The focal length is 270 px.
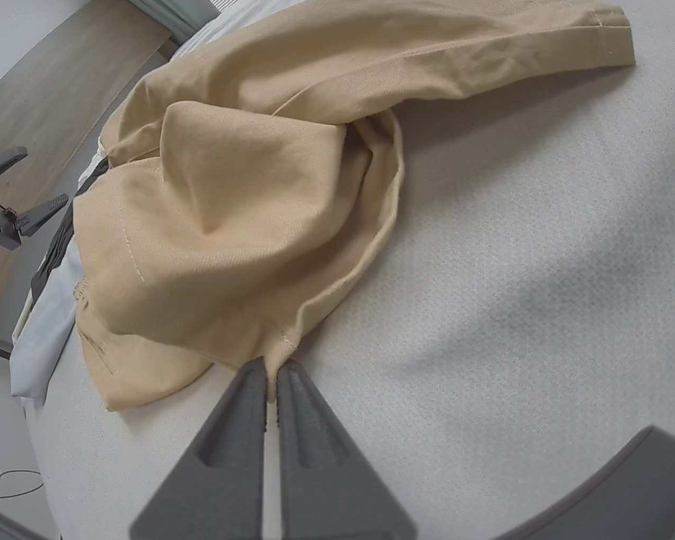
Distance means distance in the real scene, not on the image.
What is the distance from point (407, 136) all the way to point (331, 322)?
8.1 centimetres

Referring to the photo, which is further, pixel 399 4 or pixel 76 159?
pixel 76 159

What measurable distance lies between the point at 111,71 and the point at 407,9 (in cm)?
122.3

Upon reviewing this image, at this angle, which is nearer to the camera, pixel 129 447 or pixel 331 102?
pixel 331 102

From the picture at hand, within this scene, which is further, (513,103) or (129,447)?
(129,447)

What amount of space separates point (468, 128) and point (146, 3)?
146.6 cm

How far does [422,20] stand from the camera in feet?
0.262

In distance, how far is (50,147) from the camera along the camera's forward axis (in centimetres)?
50.9

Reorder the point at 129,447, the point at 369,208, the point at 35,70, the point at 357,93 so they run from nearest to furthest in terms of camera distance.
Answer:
the point at 357,93
the point at 369,208
the point at 129,447
the point at 35,70

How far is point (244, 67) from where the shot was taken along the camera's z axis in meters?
0.089

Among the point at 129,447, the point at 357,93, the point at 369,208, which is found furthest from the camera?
the point at 129,447

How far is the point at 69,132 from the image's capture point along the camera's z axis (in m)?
0.553

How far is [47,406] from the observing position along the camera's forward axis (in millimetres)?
204

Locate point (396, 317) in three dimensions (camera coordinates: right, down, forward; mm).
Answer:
(19, 15, 92)

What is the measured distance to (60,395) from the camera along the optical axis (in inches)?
7.63

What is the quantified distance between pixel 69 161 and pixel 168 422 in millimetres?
988

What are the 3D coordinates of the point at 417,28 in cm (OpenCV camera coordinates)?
(3.6, -8.7, 8.1)

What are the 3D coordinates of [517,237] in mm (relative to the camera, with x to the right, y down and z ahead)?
(55, -8, 79)

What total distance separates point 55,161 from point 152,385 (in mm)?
968

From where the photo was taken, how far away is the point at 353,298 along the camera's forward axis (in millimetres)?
100

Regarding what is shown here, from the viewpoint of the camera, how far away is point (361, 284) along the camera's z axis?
100 mm

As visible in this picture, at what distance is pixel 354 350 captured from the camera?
94 millimetres
